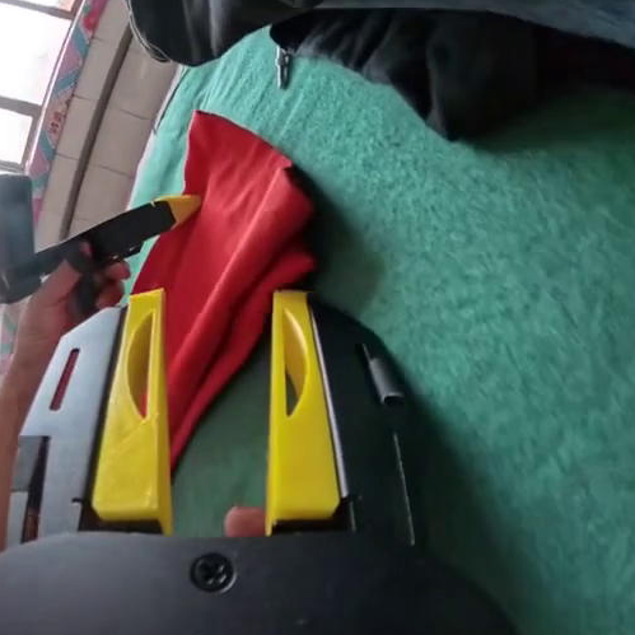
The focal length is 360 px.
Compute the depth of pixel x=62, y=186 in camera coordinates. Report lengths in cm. 145.0
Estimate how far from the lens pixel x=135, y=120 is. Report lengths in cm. 146.7
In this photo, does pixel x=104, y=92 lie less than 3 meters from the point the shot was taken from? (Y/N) Y
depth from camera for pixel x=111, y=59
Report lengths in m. 1.226
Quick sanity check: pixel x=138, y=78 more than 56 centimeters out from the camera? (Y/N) Y
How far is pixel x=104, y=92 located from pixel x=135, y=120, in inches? 8.5
